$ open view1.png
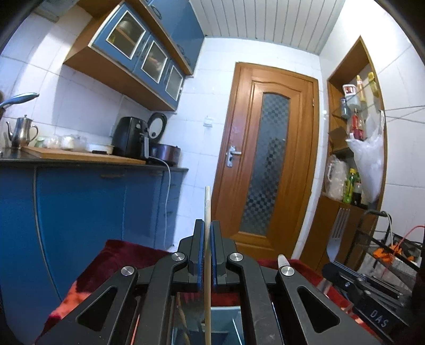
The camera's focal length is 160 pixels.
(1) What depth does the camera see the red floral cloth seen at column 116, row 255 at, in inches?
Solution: 12.4
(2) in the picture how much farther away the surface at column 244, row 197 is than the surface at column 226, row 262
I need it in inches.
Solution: 51.0
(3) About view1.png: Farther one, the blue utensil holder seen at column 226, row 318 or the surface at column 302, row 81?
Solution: surface at column 302, row 81
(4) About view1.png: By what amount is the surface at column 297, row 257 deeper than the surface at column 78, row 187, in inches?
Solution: 31.1
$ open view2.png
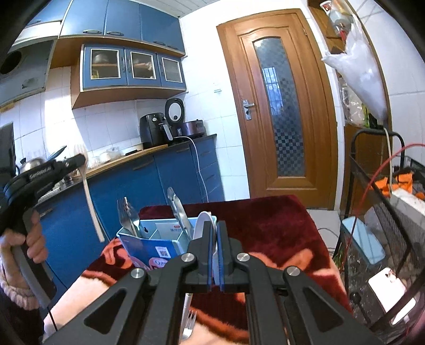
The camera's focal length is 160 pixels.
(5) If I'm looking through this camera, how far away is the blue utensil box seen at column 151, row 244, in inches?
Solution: 9.1
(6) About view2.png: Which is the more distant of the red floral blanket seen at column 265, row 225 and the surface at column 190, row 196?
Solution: surface at column 190, row 196
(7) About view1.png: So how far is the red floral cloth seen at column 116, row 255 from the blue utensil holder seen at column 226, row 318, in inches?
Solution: 11.8
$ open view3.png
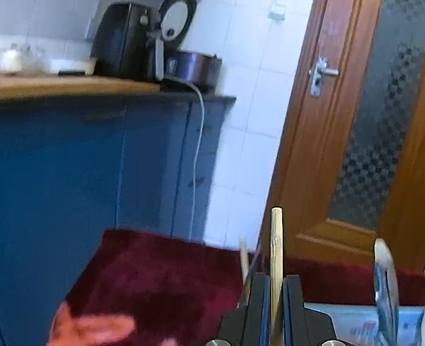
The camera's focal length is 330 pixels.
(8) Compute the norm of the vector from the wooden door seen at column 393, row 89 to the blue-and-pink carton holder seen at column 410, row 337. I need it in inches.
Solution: 51.1
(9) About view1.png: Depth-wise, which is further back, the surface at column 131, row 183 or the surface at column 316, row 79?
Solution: surface at column 316, row 79
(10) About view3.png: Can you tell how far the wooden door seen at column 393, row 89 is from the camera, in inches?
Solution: 49.3
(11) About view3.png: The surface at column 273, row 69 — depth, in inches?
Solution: 57.2
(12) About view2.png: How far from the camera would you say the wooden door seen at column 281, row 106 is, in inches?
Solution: 45.5
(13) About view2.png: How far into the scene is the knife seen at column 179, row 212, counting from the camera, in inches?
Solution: 11.1
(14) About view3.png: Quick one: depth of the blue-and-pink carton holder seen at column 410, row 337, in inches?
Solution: 9.2
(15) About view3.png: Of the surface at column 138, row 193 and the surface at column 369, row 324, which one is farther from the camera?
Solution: surface at column 138, row 193
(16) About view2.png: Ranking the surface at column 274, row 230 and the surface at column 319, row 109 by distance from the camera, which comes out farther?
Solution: surface at column 319, row 109
